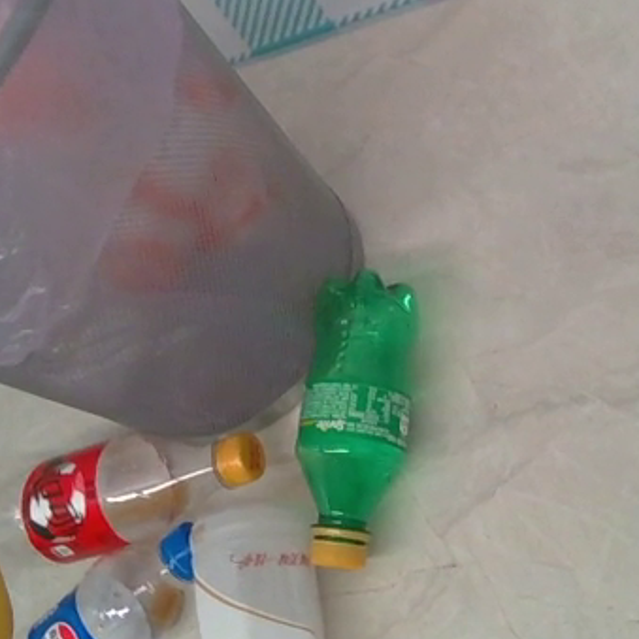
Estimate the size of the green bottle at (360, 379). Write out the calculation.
Actual span ~ 16.0 cm
Endpoints: (336, 565), (375, 274)
Span in the image = sqrt((375 - 336)**2 + (565 - 274)**2) = 294 px
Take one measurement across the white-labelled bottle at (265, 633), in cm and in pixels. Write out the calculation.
Actual span ~ 6.0 cm
Endpoints: (200, 636), (323, 631)
Span in the image = sqrt((323 - 200)**2 + (636 - 631)**2) = 123 px
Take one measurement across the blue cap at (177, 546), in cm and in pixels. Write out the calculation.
Actual span ~ 2.8 cm
Endpoints: (177, 526), (177, 577)
Span in the image = 577 - 526 = 51 px
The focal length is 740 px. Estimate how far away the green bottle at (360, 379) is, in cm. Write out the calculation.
Depth = focal length * actual span / span in the image = 740 * 16.0 / 294 = 40.3 cm
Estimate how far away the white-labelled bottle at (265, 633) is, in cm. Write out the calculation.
Depth = focal length * actual span / span in the image = 740 * 6.0 / 123 = 36.1 cm
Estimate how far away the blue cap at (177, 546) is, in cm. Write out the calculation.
Depth = focal length * actual span / span in the image = 740 * 2.8 / 51 = 40.6 cm
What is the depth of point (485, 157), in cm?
49.2
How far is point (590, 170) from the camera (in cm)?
44.8
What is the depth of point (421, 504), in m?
0.409
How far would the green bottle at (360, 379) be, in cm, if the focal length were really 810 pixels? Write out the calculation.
Depth = focal length * actual span / span in the image = 810 * 16.0 / 294 = 44.1 cm
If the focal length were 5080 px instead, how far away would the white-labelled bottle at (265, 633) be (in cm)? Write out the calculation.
Depth = focal length * actual span / span in the image = 5080 * 6.0 / 123 = 247.8 cm
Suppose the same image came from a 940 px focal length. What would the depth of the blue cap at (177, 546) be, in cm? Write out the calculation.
Depth = focal length * actual span / span in the image = 940 * 2.8 / 51 = 51.6 cm
